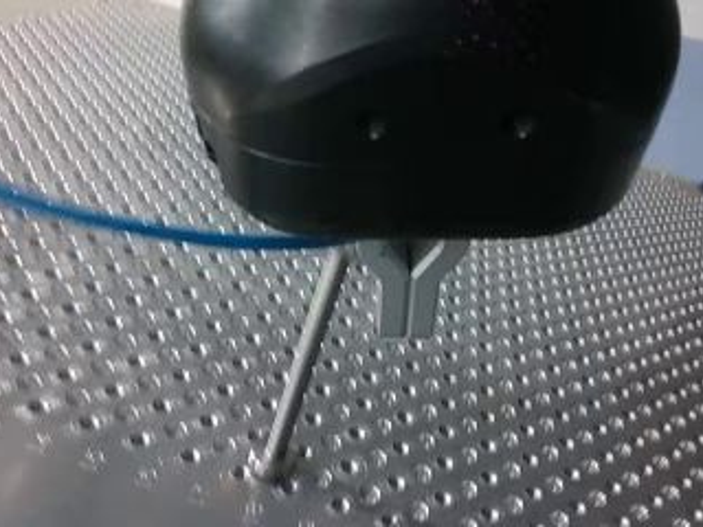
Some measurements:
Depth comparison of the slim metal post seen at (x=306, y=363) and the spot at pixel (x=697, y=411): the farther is the spot at pixel (x=697, y=411).
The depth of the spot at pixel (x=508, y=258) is 48.1cm.
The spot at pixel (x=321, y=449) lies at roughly 27.3cm from the camera.
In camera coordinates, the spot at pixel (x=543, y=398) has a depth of 35.0cm.
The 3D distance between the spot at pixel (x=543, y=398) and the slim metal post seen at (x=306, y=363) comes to 17.1cm.
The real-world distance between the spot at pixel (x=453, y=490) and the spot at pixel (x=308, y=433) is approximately 6.4cm.
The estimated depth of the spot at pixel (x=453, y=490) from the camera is 27.3cm.
